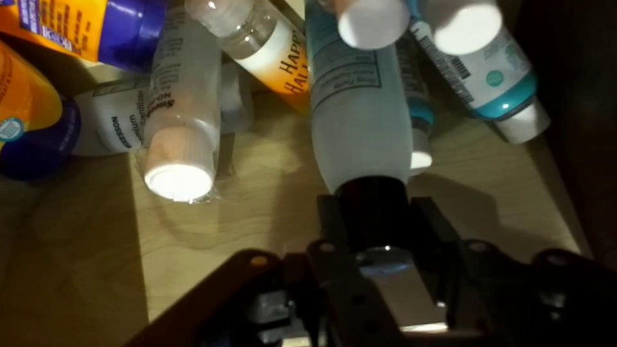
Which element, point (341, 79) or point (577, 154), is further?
point (577, 154)

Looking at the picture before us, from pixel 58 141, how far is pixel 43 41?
2.00 inches

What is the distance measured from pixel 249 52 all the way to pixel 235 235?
9.6 cm

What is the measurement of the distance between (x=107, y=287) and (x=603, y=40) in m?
0.255

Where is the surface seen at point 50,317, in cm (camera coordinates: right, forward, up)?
(-13.5, 24.2, -7.5)

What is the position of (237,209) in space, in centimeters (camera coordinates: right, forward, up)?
(-3.9, 25.8, -2.0)

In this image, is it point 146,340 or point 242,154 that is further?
point 242,154

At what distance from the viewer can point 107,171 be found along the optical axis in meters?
0.282

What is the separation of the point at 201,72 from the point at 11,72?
84 mm

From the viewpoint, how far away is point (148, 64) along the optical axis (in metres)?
0.220

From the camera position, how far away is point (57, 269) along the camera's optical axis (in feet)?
0.835

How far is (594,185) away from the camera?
208 mm

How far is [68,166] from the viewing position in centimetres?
28.7

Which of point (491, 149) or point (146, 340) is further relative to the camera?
point (491, 149)

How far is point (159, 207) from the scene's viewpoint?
265 millimetres

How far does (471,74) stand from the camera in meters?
0.225

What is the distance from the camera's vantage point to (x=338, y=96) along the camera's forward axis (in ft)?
0.565

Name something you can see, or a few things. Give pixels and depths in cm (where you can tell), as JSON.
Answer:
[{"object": "white-capped bottle", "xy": [182, 120], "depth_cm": 20.0}, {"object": "white bottle", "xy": [361, 123], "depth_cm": 16.7}, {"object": "clear bottle", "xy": [370, 5]}]
